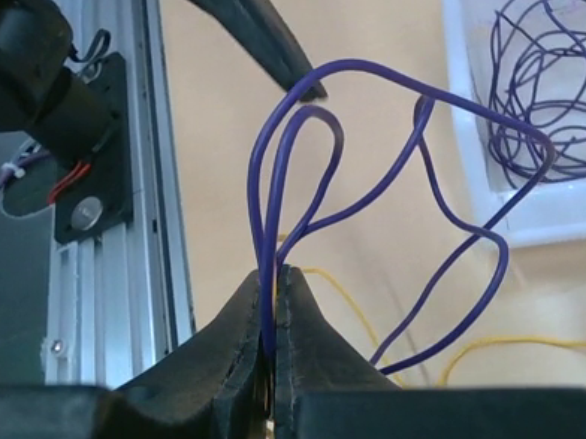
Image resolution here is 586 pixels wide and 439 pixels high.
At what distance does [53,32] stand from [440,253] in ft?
1.017

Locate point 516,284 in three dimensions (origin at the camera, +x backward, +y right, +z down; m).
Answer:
(-0.306, 0.116, 0.034)

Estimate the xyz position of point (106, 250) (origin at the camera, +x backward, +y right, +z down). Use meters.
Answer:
(-0.448, -0.141, 0.023)

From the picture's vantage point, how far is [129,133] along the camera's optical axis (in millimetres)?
499

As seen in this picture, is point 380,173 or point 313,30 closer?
point 380,173

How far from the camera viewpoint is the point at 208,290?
1.280ft

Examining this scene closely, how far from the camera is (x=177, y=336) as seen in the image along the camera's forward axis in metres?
0.382

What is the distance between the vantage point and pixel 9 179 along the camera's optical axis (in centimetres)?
54.4

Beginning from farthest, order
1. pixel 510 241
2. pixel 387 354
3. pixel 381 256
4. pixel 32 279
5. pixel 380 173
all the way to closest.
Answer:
pixel 32 279
pixel 380 173
pixel 381 256
pixel 387 354
pixel 510 241

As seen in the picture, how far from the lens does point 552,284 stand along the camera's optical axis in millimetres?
298

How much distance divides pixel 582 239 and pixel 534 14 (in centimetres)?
15.3

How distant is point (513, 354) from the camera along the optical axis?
0.951 ft

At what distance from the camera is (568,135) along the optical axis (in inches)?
12.81

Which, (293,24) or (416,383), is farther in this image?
(293,24)

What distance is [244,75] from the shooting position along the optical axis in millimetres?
479

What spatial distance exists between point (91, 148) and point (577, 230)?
0.377 m

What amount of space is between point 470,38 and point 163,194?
0.249 meters
